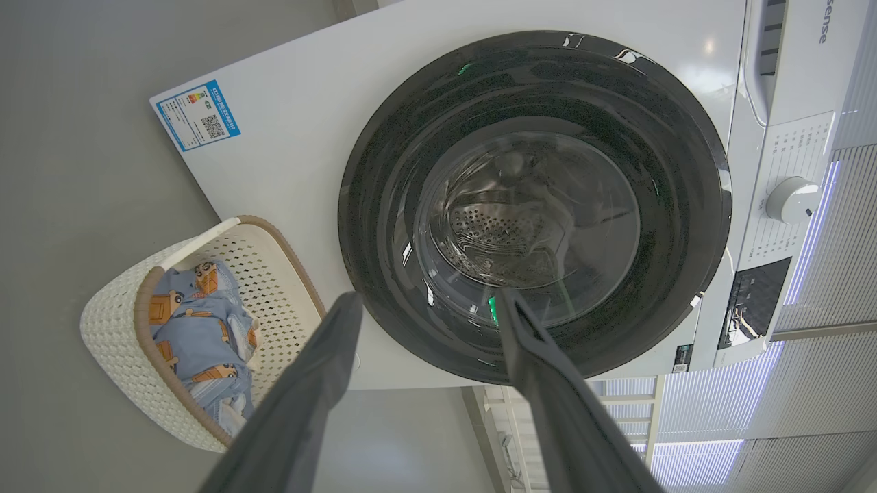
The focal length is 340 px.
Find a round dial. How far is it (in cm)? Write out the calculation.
Pixel: (791, 198)
Opposite edges: (785, 223), (801, 176)
Size in the image = sqrt((801 - 785)^2 + (223 - 176)^2) = 50 px
Physical size: about 5.5 cm
Depth = focal length * physical size / size in the image = 340 * 5.5 / 50 = 37.4 cm
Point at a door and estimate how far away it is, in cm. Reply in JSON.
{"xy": [383, 170], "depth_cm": 38.8}
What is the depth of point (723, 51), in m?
0.31
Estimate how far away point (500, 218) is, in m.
0.48
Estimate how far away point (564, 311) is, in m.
0.48
